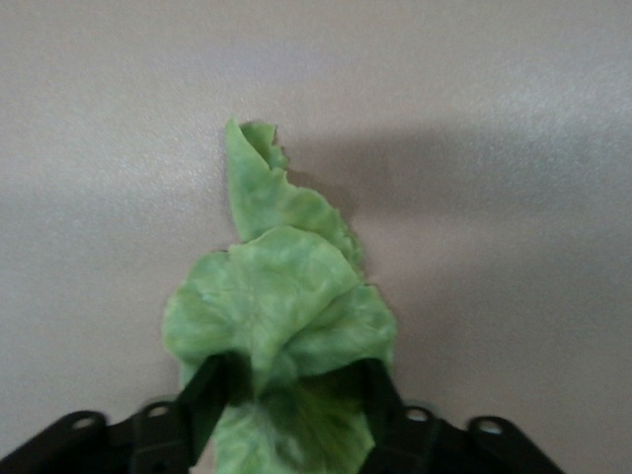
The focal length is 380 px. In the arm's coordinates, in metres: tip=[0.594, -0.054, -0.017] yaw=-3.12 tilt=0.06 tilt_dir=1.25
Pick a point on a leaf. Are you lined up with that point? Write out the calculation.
Leaf: pixel (276, 287)
Going straight down, the gripper lands at: (295, 385)
Offset right in the image ≈ -0.001 m
Offset up in the image ≈ 0.054 m
Image right, in the arm's axes = (cos(yaw), sin(yaw)) = (cos(-3.12), sin(-3.12)) = (-1.000, -0.022)
Image up, in the arm's axes = (-sin(yaw), cos(yaw)) = (0.022, -1.000)
Move = offset right · image right + offset up · image up = -0.001 · (-1.000, -0.022) + 0.054 · (0.022, -1.000) = (0.002, -0.054) m
Goal = tip + move = (0.594, -0.054) + (0.002, -0.054) = (0.596, -0.108) m
Length of the move = √(0.002² + (-0.054)²) = 0.054 m
Lined up (within 0.02 m)? 0.054 ≥ 0.02, so no
